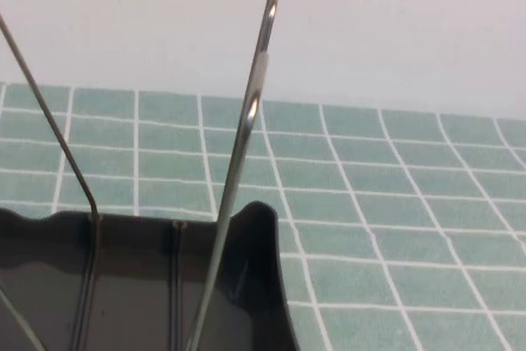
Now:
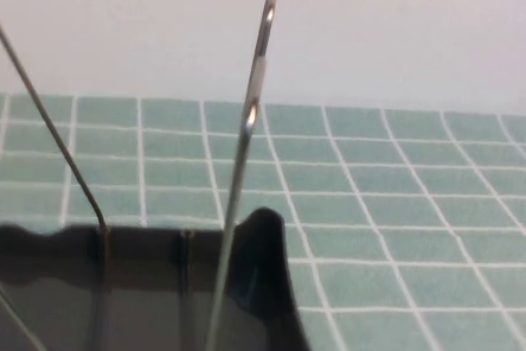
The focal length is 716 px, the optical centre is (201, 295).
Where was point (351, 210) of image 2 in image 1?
[344, 208]
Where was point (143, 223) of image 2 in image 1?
[136, 212]
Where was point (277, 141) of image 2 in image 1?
[274, 137]
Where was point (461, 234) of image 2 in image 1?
[451, 235]
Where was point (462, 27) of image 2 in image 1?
[462, 32]
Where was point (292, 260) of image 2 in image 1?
[283, 254]
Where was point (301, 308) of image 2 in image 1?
[290, 302]
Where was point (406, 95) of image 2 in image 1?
[405, 98]
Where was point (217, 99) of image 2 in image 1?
[214, 94]
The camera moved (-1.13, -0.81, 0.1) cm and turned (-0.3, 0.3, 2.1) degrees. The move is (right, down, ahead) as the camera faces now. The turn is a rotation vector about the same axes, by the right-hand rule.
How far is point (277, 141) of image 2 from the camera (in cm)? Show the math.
In image 1: (274, 137)
Lens distortion: small
Corrected for the turn = (274, 137) rotated by (0.3, -0.3, -2.1) degrees = (264, 131)
Parallax in x = 264 - 277 = -13 px
Pixels from centre = 264 - 201 = 63 px
Depth = (focal length * move right - pixels from centre * move ahead) / parallax = (716 * (-1.13) - 63 * 0.1) / (-13) = (-809.08 - 6.3) / (-13) = -815.38 / (-13) = 62.7 cm
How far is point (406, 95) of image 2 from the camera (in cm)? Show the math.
In image 1: (405, 98)
Lens distortion: small
Corrected for the turn = (405, 98) rotated by (0.3, -0.3, -2.1) degrees = (394, 87)
Parallax in x = 394 - 406 = -12 px
Pixels from centre = 394 - 201 = 193 px
Depth = (focal length * move right - pixels from centre * move ahead) / parallax = (716 * (-1.13) - 193 * 0.1) / (-12) = (-809.08 - 19.3) / (-12) = -828.38 / (-12) = 69.0 cm
